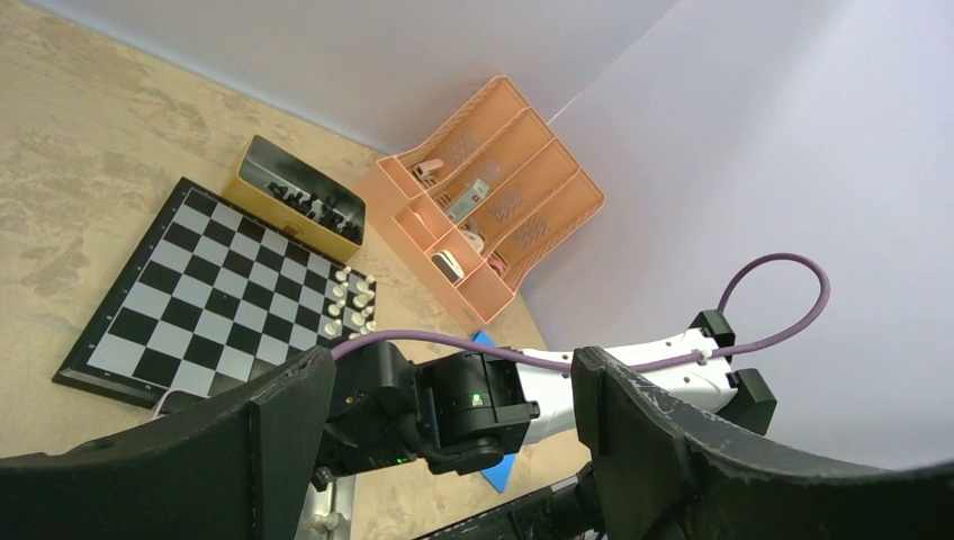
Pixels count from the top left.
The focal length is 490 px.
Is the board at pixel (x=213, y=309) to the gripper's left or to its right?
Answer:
Left
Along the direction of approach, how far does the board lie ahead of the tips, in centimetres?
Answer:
About 23.0 centimetres
